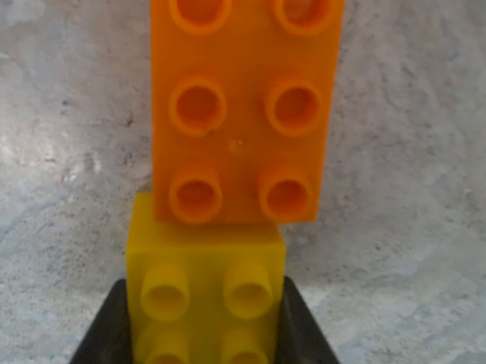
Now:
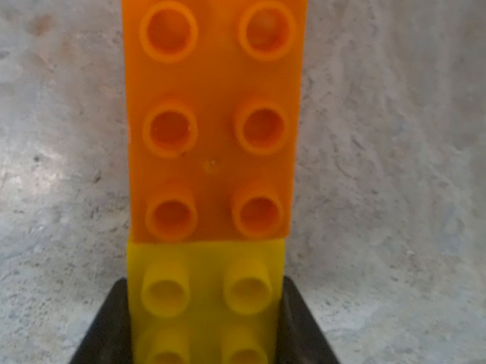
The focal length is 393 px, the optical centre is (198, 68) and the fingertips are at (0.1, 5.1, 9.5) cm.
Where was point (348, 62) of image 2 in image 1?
out of view
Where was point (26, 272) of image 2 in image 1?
[61, 223]
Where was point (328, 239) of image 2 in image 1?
[377, 178]
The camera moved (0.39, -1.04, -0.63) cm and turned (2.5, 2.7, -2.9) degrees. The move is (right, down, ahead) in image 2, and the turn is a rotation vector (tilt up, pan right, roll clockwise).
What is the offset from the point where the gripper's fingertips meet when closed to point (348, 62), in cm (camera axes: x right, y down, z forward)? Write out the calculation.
Same point in image 1: out of view, so can't triangulate
Depth by eye ≈ 9.2 cm
Right of the camera = (x − centre x) × depth / focal length = (348 − 198) × 9.2 / 393 = 3.5 cm
Down from the camera = (y − centre y) × depth / focal length = (62 − 68) × 9.2 / 393 = -0.1 cm
Offset = (right, down, depth) − fingertips = (3.5, -0.1, 9.2) − (0.1, 5.1, 9.5) = (3.4, -5.2, -0.3) cm
Between the fingers? no
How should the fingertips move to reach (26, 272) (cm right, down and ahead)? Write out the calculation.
Same point in image 1: (61, 223)
Lens distortion: small, but non-square pixels can throw off triangulation
Depth by eye ≈ 9.9 cm
Right of the camera ≈ -4.3 cm
Down from the camera ≈ 4.8 cm
Offset = (right, down, depth) − fingertips = (-4.3, 4.8, 9.9) − (0.1, 5.1, 9.5) = (-4.4, -0.3, 0.4) cm
Between the fingers? maybe
